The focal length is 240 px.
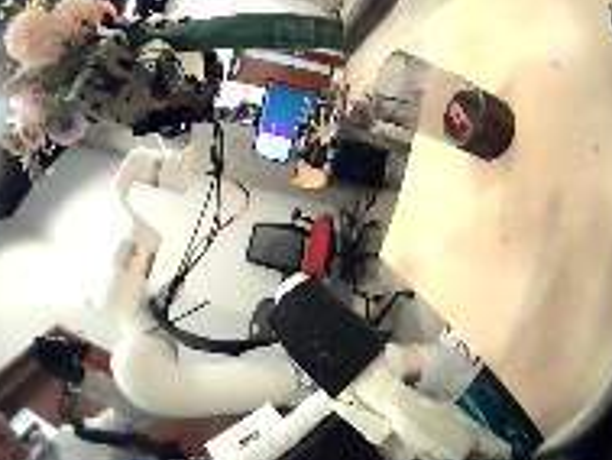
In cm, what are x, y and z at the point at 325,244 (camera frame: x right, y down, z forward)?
(14.8, 11.1, 192.5)

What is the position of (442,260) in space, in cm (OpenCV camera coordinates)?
(29.7, 7.6, 53.1)

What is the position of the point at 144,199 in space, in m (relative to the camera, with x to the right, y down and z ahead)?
(-1.527, -0.239, 2.003)

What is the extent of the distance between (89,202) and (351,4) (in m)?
3.735

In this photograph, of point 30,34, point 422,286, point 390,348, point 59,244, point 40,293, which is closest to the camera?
point 30,34

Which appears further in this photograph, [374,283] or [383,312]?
[374,283]

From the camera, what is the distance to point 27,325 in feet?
2.897

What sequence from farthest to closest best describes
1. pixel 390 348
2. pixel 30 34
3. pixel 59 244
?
pixel 59 244 > pixel 390 348 > pixel 30 34

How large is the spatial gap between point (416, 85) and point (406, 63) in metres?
0.038

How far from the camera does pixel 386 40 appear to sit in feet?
7.345

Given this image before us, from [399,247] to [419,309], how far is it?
3.383 ft

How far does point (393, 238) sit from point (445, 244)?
211mm

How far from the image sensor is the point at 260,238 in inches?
90.64

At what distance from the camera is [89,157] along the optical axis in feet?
6.666

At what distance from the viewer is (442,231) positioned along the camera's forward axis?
54.8 centimetres

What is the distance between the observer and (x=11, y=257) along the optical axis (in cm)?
108.5

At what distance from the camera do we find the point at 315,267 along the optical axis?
2.000m

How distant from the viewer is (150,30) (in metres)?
0.180

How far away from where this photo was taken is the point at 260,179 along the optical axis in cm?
264.7

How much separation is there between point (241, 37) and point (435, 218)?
55.7 centimetres

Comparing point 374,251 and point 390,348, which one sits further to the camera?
point 374,251

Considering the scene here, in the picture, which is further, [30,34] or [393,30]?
[393,30]

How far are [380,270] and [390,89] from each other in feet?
5.954
